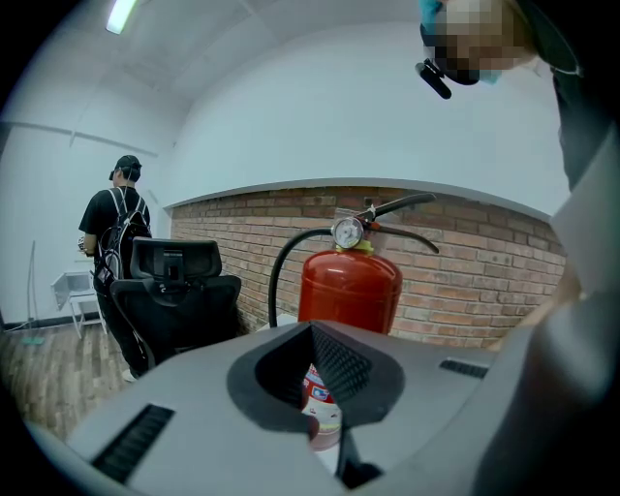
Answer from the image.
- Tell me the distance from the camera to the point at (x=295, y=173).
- 61 centimeters
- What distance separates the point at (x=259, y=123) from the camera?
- 70 centimeters
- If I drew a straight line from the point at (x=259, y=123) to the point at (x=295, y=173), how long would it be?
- 50 centimeters
